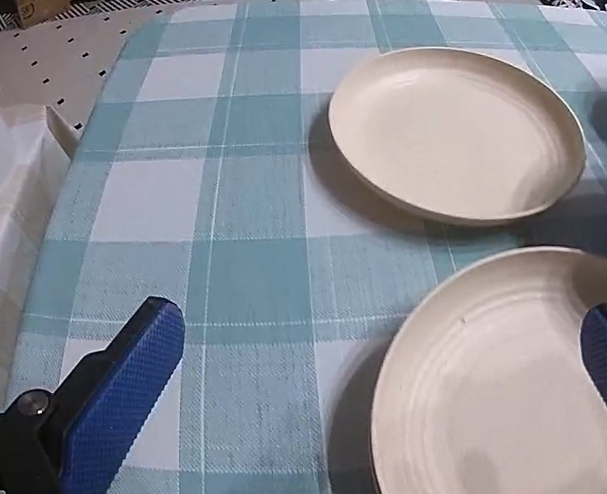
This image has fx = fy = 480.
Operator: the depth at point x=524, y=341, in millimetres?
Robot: 269 mm
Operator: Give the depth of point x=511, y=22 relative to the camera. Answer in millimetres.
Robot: 541 mm
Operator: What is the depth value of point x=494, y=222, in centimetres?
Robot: 31.6 cm
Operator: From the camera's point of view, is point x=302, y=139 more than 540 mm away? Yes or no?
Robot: no
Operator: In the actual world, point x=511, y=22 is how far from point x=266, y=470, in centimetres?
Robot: 59.9 cm
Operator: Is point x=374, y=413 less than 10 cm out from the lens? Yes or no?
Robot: no
